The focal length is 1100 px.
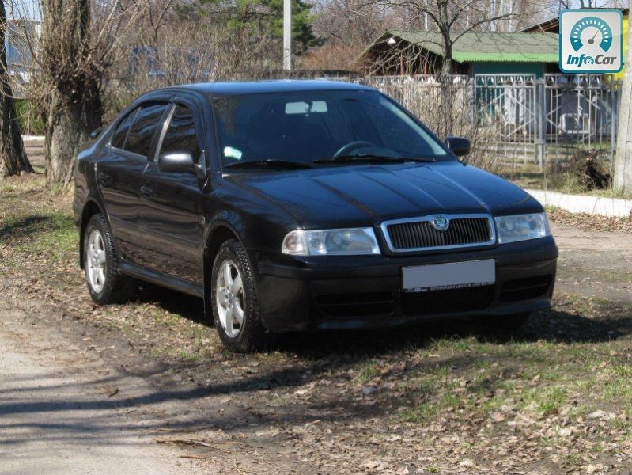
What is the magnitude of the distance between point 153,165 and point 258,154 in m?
1.09

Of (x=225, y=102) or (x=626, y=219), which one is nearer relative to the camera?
(x=225, y=102)

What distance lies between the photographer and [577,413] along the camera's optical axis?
5.14 m

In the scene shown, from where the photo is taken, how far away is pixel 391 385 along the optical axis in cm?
595

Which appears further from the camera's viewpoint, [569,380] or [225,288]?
[225,288]

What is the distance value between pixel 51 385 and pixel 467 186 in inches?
110

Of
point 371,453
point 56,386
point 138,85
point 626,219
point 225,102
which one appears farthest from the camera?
point 138,85

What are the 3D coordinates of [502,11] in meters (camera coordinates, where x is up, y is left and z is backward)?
(10.81, -8.94, -52.53)

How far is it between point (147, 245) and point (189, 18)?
31.6 meters

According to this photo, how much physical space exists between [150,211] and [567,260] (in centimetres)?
442

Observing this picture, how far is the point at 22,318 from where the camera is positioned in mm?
8484

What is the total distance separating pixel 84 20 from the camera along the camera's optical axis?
53.1 feet

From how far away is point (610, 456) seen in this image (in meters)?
4.67

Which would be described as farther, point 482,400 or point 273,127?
point 273,127

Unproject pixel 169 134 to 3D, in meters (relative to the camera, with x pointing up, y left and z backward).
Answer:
(0.75, 1.07, -7.99)

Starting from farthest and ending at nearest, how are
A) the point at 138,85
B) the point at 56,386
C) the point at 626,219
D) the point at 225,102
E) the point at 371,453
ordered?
the point at 138,85 > the point at 626,219 > the point at 225,102 > the point at 56,386 > the point at 371,453

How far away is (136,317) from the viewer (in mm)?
8367

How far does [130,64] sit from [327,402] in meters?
14.9

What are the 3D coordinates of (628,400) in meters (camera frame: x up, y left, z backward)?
(-0.77, -1.49, -5.22)

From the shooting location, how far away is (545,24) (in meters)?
38.7

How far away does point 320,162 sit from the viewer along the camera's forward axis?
283 inches

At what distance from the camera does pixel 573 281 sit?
366 inches

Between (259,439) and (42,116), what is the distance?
12.9 meters
